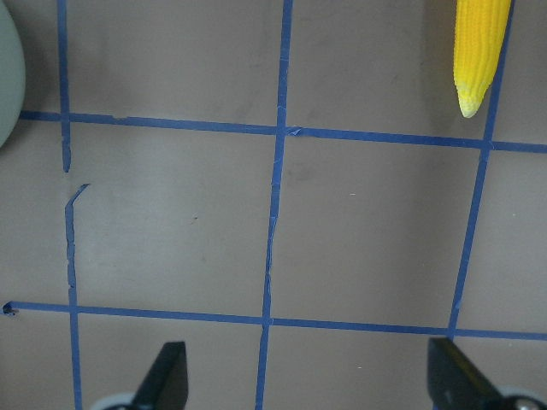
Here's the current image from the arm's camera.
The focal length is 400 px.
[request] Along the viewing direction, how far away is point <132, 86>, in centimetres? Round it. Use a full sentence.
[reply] The distance from the camera to point <132, 86> is 43 centimetres.
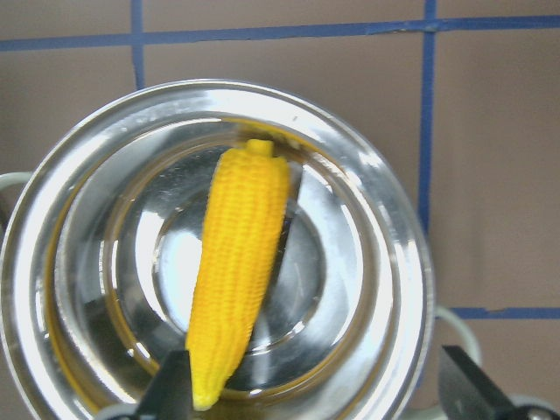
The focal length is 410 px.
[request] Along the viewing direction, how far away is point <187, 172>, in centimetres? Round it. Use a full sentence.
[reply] The distance from the camera to point <187, 172> is 31 centimetres.
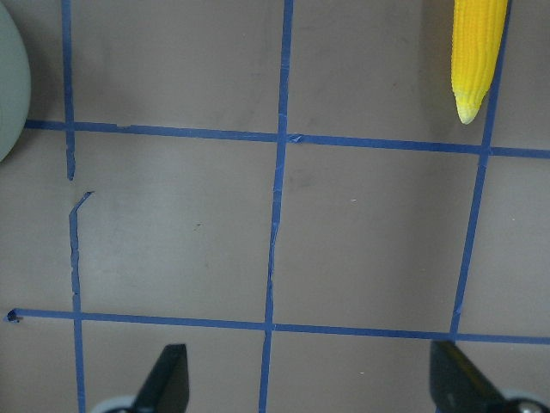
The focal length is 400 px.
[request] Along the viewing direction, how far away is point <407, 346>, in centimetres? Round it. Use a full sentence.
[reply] The distance from the camera to point <407, 346> is 51 centimetres.
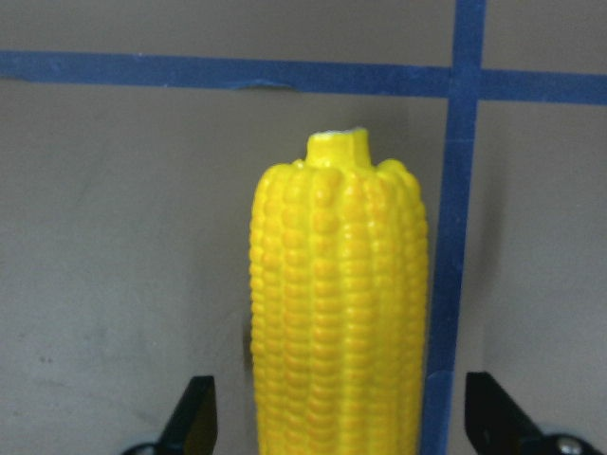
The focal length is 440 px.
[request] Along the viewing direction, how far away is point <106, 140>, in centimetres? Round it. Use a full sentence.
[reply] The distance from the camera to point <106, 140> is 14 centimetres.
